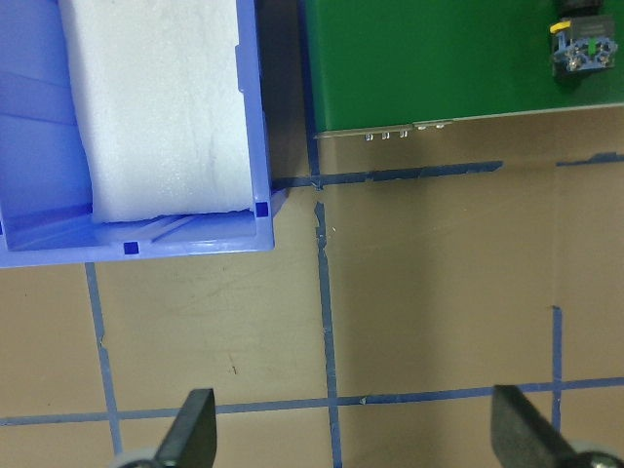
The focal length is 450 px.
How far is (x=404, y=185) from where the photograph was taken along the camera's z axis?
45.1cm

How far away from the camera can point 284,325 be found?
478 millimetres

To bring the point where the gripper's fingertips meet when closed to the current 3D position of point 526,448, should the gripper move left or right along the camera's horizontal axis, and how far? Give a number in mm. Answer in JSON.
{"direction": "right", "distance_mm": 44}

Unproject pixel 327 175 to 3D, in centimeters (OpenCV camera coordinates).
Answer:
(1.2, -6.1, 45.0)

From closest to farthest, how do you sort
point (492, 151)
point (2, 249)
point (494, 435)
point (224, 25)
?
point (494, 435)
point (2, 249)
point (224, 25)
point (492, 151)

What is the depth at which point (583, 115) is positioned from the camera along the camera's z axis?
0.44 metres

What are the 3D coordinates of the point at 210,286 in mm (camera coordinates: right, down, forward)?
(-109, 53, 471)

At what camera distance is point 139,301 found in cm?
47.5

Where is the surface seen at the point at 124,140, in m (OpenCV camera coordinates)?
(-0.174, -0.087, 0.414)

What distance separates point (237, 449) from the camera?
1.652 feet

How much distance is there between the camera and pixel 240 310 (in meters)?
0.48

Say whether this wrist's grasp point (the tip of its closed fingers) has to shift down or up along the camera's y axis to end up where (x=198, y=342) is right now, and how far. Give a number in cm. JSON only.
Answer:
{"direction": "down", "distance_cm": 5.7}

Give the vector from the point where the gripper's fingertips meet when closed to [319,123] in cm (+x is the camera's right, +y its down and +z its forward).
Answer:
(-0.9, -15.0, 21.4)

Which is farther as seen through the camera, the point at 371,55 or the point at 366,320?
the point at 366,320

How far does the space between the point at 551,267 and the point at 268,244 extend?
311 mm

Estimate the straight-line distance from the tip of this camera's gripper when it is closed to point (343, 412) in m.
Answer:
0.36

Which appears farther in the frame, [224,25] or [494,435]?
[224,25]

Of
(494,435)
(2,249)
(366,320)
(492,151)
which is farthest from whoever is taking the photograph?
(366,320)

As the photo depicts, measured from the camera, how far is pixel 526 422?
0.12 m

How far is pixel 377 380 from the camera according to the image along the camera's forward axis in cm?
48.7

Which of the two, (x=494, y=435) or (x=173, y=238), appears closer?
(x=494, y=435)

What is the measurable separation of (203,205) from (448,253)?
0.815 ft

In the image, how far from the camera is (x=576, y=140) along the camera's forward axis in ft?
1.45

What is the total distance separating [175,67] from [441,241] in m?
0.30

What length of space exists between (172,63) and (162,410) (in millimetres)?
361

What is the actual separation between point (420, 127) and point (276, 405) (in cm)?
32.7

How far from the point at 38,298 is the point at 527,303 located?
514 mm
